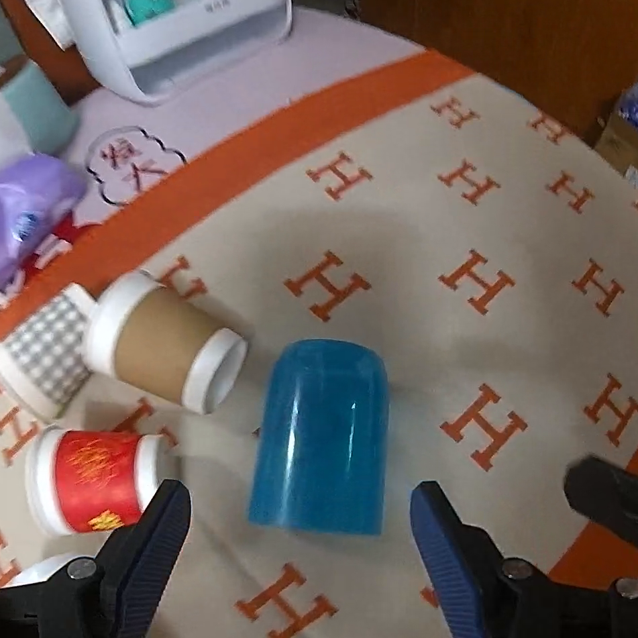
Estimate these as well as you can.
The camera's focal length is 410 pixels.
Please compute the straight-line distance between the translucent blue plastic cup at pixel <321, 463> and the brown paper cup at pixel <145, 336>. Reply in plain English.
In the real scene, the translucent blue plastic cup at pixel <321, 463> and the brown paper cup at pixel <145, 336> are separated by 0.129 meters, point to point.
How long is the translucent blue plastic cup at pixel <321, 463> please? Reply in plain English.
At full length, the translucent blue plastic cup at pixel <321, 463> measures close to 0.109 meters.
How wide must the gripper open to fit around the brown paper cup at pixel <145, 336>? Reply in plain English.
The estimated width of the brown paper cup at pixel <145, 336> is 0.062 meters.
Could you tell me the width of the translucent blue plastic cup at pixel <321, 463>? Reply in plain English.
The breadth of the translucent blue plastic cup at pixel <321, 463> is about 0.071 meters.
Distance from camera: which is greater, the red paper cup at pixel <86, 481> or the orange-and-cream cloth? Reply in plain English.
As for the red paper cup at pixel <86, 481> and the orange-and-cream cloth, the farther away is the orange-and-cream cloth.
